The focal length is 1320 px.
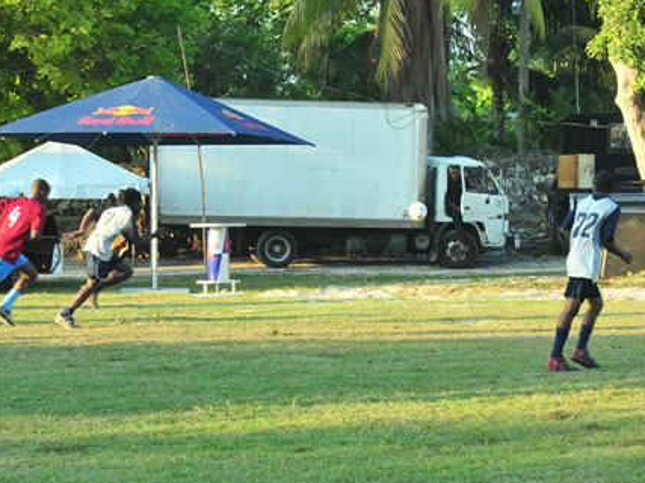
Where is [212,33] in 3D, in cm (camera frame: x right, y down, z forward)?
(-319, -603, 3879)

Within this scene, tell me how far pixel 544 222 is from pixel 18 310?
20081 millimetres

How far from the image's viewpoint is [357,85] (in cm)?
3915

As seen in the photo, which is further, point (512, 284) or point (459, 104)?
point (459, 104)

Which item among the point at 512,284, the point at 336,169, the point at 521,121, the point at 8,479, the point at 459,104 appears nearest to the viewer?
the point at 8,479

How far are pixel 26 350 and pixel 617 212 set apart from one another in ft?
20.1

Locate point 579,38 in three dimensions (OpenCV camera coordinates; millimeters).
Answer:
(7655, -6064, 39132)

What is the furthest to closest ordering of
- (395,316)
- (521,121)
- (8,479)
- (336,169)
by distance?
1. (521,121)
2. (336,169)
3. (395,316)
4. (8,479)

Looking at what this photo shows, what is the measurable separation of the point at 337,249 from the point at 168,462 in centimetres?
2328

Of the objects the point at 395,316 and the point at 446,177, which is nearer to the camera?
the point at 395,316

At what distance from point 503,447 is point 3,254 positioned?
838 cm

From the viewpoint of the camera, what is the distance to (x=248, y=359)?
41.5ft

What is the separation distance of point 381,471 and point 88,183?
1848cm

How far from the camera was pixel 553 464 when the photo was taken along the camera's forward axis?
7.18m

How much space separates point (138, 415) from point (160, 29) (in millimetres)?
22299

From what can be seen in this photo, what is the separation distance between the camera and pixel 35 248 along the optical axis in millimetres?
23953

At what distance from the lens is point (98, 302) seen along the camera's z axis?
20.4 metres

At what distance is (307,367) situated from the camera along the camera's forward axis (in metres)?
11.9

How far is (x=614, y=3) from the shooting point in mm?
21497

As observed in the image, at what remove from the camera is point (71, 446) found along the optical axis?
318 inches

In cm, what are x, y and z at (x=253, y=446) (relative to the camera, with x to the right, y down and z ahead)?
(-42, 123, 797)

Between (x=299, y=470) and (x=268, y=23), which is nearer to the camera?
(x=299, y=470)

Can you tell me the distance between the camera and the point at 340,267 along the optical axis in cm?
3070
